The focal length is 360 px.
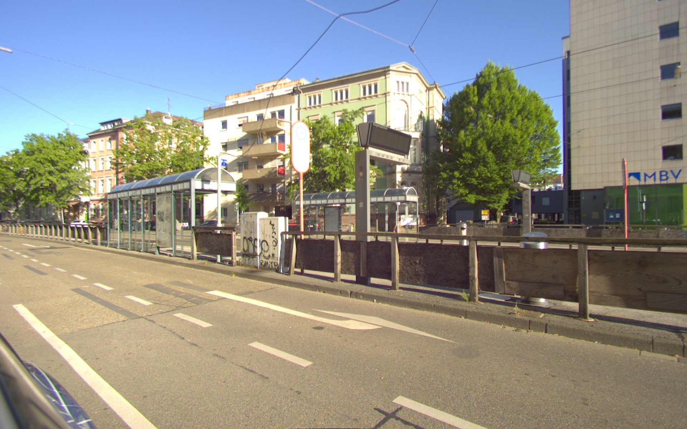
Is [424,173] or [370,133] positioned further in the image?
[424,173]

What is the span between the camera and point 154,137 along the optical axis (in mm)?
43920

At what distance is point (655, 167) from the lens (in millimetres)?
29852

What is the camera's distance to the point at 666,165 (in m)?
29.4

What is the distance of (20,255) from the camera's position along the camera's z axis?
15.3m

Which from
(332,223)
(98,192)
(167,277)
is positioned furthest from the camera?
(98,192)

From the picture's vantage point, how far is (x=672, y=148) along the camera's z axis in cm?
3251

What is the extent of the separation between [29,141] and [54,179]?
20.7 ft

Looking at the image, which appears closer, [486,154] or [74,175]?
[486,154]

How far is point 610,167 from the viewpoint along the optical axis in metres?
31.8

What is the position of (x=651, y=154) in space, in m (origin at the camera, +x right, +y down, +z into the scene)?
(26.32, -4.82, 30.05)

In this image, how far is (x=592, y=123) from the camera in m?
32.8

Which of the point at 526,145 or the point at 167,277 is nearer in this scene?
the point at 167,277

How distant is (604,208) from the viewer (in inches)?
1277

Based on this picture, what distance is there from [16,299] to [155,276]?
2.81m

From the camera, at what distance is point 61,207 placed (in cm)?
5539

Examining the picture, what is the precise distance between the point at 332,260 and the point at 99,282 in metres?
5.60

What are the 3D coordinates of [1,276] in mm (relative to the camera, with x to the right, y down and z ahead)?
(-9049, 1660, 9603)

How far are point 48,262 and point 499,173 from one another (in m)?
29.0

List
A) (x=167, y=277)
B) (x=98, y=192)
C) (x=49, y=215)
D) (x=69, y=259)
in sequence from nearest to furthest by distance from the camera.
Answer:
(x=167, y=277)
(x=69, y=259)
(x=98, y=192)
(x=49, y=215)

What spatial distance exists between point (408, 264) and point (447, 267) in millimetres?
724

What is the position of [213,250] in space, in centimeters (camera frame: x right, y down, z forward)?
(-372, 108, 1063)

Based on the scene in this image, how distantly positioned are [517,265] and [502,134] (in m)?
26.2
